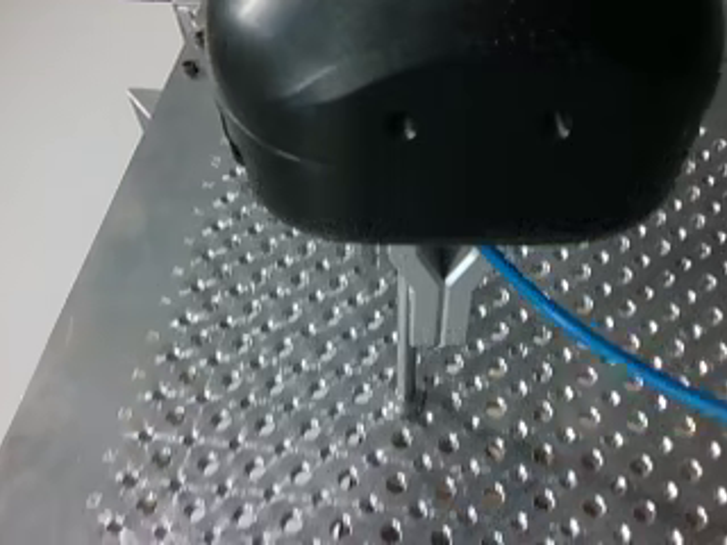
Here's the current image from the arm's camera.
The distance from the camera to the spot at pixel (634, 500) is 27 cm.
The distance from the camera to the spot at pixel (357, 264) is 35 cm.
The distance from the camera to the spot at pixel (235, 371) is 32 cm.
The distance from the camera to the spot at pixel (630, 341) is 32 cm.
